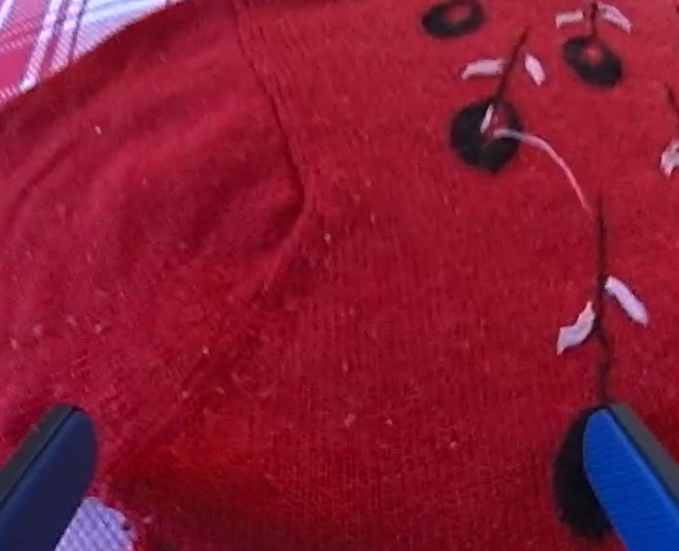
1. Find the depth of the spot at pixel (161, 39). Say it as you would aloud.
twenty centimetres
2. Judging from the image, how far is the spot at pixel (582, 171) from the spot at pixel (161, 39)? Say it as you would aloud.
sixteen centimetres
3. Kindly provide the distance between the spot at pixel (358, 13) and the spot at pixel (455, 91). Say it as you would aloud.
five centimetres
4. Could you estimate how far the spot at pixel (455, 91) is from the camera? Say it as you would aloud.
seventeen centimetres
5. depth from camera for the spot at pixel (358, 13)
Say it as you would aloud.
nineteen centimetres
6. From the camera, how far is the spot at pixel (606, 483)? Say it as you would aloud.
ten centimetres
7. Checking: how far is the spot at pixel (72, 318) from my camera right now? Say it as you would aloud.
fourteen centimetres
